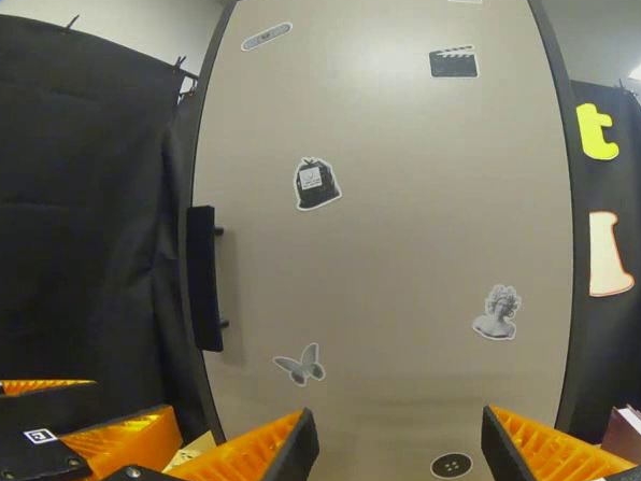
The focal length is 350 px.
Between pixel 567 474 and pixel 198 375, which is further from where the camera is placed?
pixel 198 375

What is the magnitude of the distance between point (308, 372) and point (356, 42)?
36.8 centimetres

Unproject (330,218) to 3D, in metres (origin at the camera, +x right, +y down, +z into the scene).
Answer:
(0.008, -0.021, 0.296)

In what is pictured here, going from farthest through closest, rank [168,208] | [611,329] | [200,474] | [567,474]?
[168,208], [611,329], [200,474], [567,474]

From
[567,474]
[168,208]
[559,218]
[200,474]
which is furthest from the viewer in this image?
[168,208]

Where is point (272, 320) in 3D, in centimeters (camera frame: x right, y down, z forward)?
(-4.7, 8.3, 31.3)

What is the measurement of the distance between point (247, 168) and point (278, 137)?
0.044m

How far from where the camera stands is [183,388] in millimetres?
954

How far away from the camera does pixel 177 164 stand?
1112 millimetres

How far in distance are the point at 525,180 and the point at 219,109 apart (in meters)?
0.313

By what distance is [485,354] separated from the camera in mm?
251

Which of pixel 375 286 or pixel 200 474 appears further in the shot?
pixel 375 286

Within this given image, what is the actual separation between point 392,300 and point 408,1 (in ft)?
1.158

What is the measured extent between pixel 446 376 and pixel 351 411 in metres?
0.101

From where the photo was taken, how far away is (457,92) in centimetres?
26.0

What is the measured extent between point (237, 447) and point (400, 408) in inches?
8.36

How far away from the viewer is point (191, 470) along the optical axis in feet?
0.287

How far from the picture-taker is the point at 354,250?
0.289m

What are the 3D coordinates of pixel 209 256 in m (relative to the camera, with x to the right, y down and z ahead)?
(-0.100, 0.015, 0.296)

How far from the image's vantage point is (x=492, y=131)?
250mm

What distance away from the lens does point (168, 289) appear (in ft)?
3.264

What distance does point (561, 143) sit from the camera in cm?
22.8

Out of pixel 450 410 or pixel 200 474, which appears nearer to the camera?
pixel 200 474
